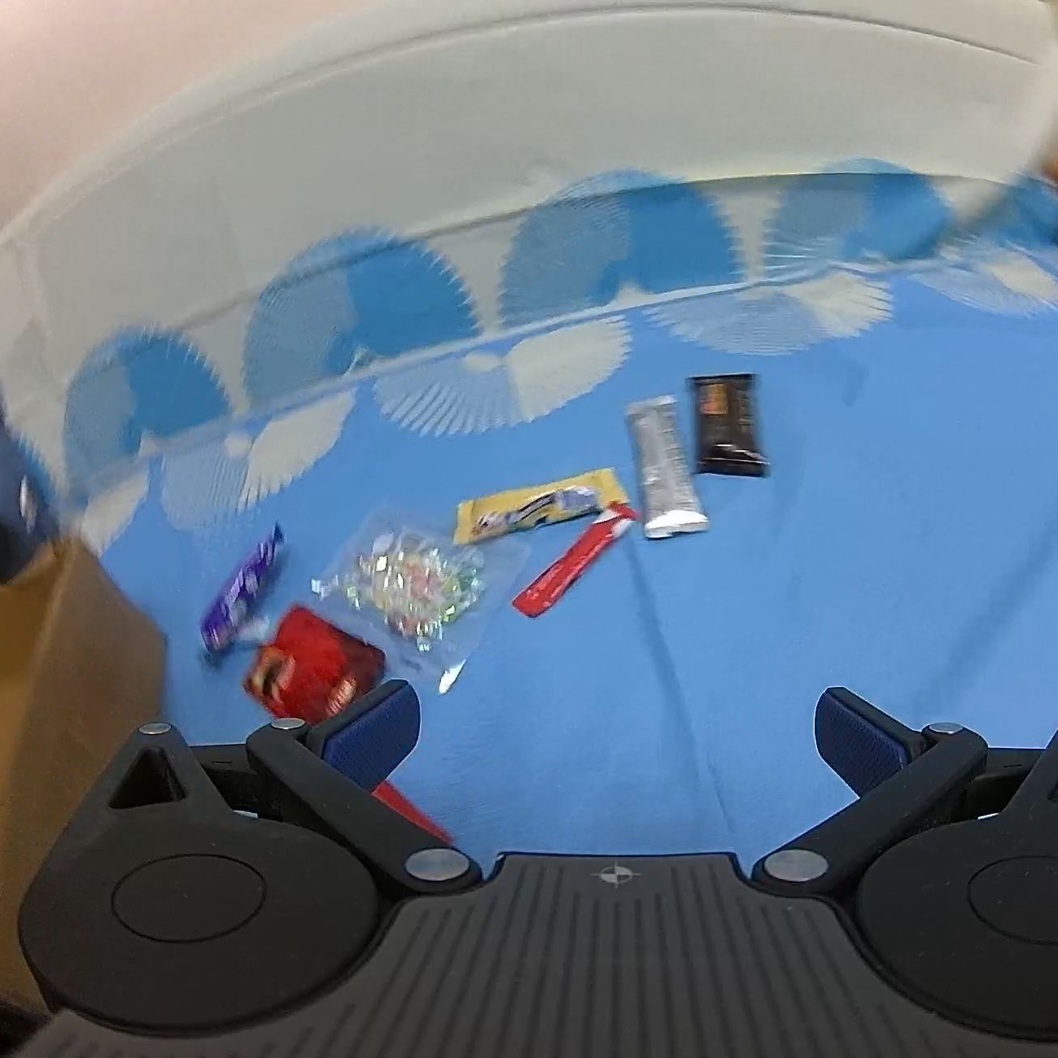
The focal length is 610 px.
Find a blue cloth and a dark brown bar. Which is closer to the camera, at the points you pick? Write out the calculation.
Blue cloth: at (909, 570), depth ≈ 34.9 cm
Dark brown bar: at (727, 426), depth ≈ 45.8 cm
Comparison: 34.9 < 45.8
Answer: blue cloth
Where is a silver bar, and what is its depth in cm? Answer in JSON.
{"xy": [665, 469], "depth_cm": 44.3}
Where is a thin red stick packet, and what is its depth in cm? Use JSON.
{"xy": [575, 570], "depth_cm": 39.3}
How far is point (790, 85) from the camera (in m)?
0.53
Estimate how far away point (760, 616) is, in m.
0.35
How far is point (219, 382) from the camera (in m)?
0.57
